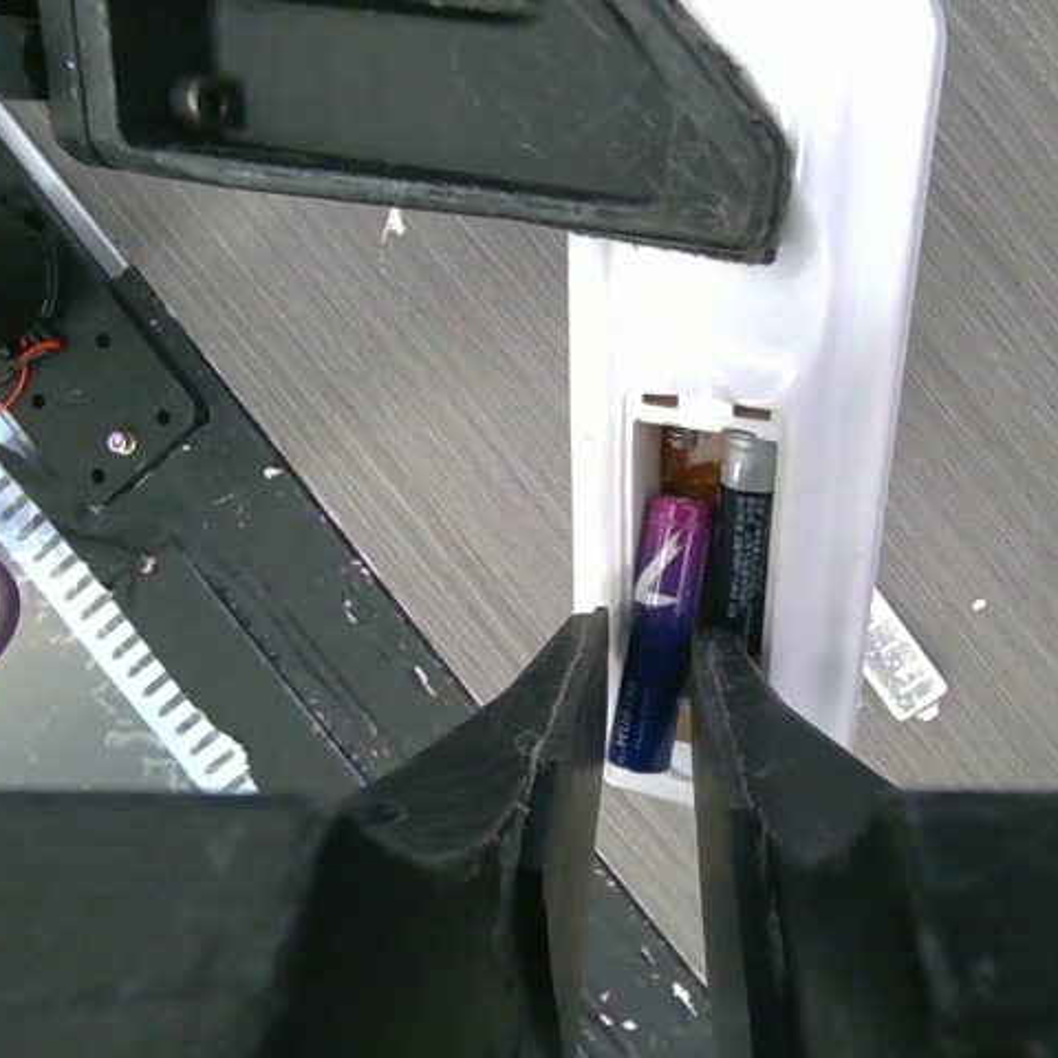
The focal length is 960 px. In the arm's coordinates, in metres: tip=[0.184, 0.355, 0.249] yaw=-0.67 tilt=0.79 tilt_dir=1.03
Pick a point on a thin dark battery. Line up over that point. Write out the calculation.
Thin dark battery: pixel (746, 497)
Where the gripper would land: (644, 640)
Offset right in the image ≈ 0.016 m
Offset up in the image ≈ 0.023 m
Image right, in the arm's axes = (cos(yaw), sin(yaw)) = (cos(-0.67), sin(-0.67)) = (0.784, -0.621)
Image up, in the arm's axes = (-sin(yaw), cos(yaw)) = (0.621, 0.784)
Move = offset right × image right + offset up × image up = 0.016 × (0.784, -0.621) + 0.023 × (0.621, 0.784) = (0.027, 0.008) m
Target = tip + move = (0.184, 0.355) + (0.027, 0.008) = (0.211, 0.363) m
Length of the move = √(0.027² + 0.008²) = 0.028 m
Lined up to begin with (within 0.02 m)? 0.028 ≥ 0.02, so no
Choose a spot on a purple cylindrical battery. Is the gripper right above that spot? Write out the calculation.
Purple cylindrical battery: pixel (675, 541)
Where the gripper would land: (644, 640)
Offset right in the image ≈ 0.005 m
Offset up in the image ≈ 0.016 m
Image right, in the arm's axes = (cos(yaw), sin(yaw)) = (cos(-0.67), sin(-0.67)) = (0.784, -0.621)
Image up, in the arm's axes = (-sin(yaw), cos(yaw)) = (0.621, 0.784)
Move = offset right × image right + offset up × image up = 0.005 × (0.784, -0.621) + 0.016 × (0.621, 0.784) = (0.014, 0.009) m
Target = tip + move = (0.184, 0.355) + (0.014, 0.009) = (0.198, 0.364) m
Length of the move = √(0.014² + 0.009²) = 0.017 m
Lined up (within 0.02 m)? 0.017 < 0.02, so yes
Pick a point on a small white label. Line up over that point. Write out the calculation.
Small white label: pixel (902, 673)
Where the gripper would land: (644, 640)
Offset right in the image ≈ 0.070 m
Offset up in the image ≈ -0.061 m
Image right, in the arm's axes = (cos(yaw), sin(yaw)) = (cos(-0.67), sin(-0.67)) = (0.784, -0.621)
Image up, in the arm's axes = (-sin(yaw), cos(yaw)) = (0.621, 0.784)
Move = offset right × image right + offset up × image up = 0.070 × (0.784, -0.621) + (-0.061) × (0.621, 0.784) = (0.017, -0.091) m
Target = tip + move = (0.184, 0.355) + (0.017, -0.091) = (0.201, 0.264) m
Length of the move = √(0.017² + (-0.091)²) = 0.093 m
Lined up to begin with (within 0.02 m)? 0.093 ≥ 0.02, so no
